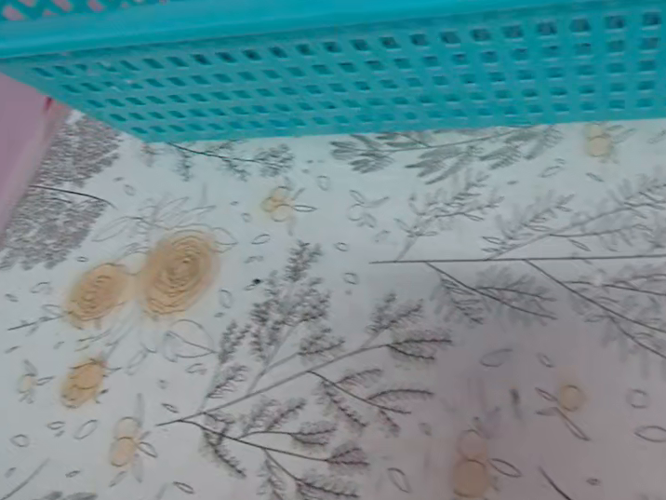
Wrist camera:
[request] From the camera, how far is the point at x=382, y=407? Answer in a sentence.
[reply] The range from the camera to the point at x=382, y=407 is 9.2 in.
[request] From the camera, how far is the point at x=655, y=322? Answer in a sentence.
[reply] The range from the camera to the point at x=655, y=322 is 8.0 in.
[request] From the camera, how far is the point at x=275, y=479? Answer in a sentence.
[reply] The range from the camera to the point at x=275, y=479 is 9.5 in.
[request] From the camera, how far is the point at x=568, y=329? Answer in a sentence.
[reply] The range from the camera to the point at x=568, y=329 is 8.5 in.
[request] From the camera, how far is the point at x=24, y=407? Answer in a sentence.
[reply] The range from the camera to the point at x=24, y=407 is 11.9 in.
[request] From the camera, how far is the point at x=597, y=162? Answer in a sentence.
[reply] The range from the camera to the point at x=597, y=162 is 9.3 in.
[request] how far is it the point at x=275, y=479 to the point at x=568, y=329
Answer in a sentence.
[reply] Taking depth into account, the point at x=275, y=479 and the point at x=568, y=329 are 4.6 in apart.
